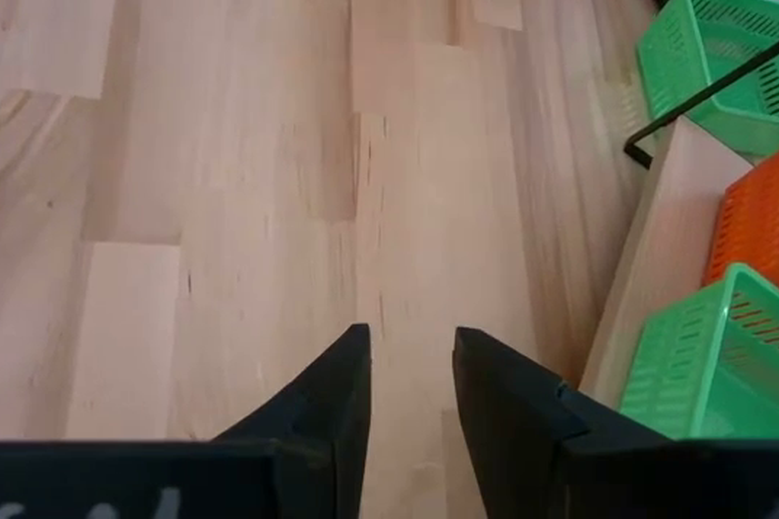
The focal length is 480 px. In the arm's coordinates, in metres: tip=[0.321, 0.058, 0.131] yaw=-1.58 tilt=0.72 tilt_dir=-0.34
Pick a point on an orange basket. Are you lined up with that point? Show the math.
Orange basket: at (778, 226)
Where the gripper would land, going straight down: (317, 380)
Gap right in the image ≈ 0.219 m
Gap up in the image ≈ 0.074 m
Image right, in the arm's axes = (cos(yaw), sin(yaw)) = (cos(-1.58), sin(-1.58)) = (-0.009, -1.000)
Image up, in the arm's axes = (-sin(yaw), cos(yaw)) = (1.000, -0.009)
Move = gap right × image right + gap up × image up = 0.219 × (-0.009, -1.000) + 0.074 × (1.000, -0.009) = (0.072, -0.220) m
New position = tip + move = (0.321, 0.058) + (0.072, -0.220) = (0.393, -0.162) m
Distance to move = √(0.072² + (-0.220)²) = 0.231 m
Lined up (within 0.02 m)? 0.231 ≥ 0.02, so no
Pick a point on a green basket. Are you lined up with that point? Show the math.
Green basket: at (736, 367)
Where the gripper would land, going straight down: (317, 380)
Gap right in the image ≈ 0.221 m
Gap up in the image ≈ 0.007 m
Image right, in the arm's axes = (cos(yaw), sin(yaw)) = (cos(-1.58), sin(-1.58)) = (-0.009, -1.000)
Image up, in the arm's axes = (-sin(yaw), cos(yaw)) = (1.000, -0.009)
Move = gap right × image right + gap up × image up = 0.221 × (-0.009, -1.000) + 0.007 × (1.000, -0.009) = (0.005, -0.221) m
New position = tip + move = (0.321, 0.058) + (0.005, -0.221) = (0.326, -0.163) m
Distance to move = √(0.005² + (-0.221)²) = 0.221 m
Lined up (within 0.02 m)? 0.221 ≥ 0.02, so no
